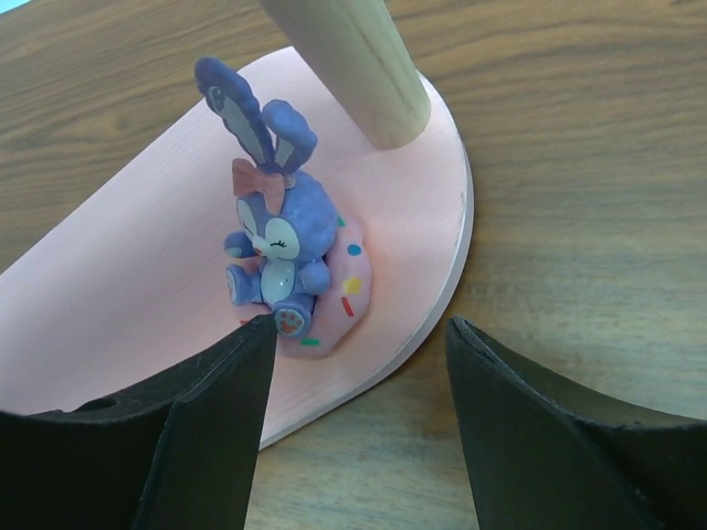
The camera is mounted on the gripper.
24 centimeters: is the surface at (484,233) farther than that from the camera? Reply YES or NO.
Answer:
NO
Along the optical axis, what's the offset from the surface at (461,97) to the surface at (187,65)?
Answer:
9.1 centimeters
Which of these is closer to the viewer: the surface at (356,40) or the surface at (503,148)?
Answer:
The surface at (356,40)
What is the distance between the camera and the surface at (485,505)?
Answer:
10.1 centimeters
From where this photo was taken, how far away is the surface at (590,311)?
Answer:
16.6 centimeters
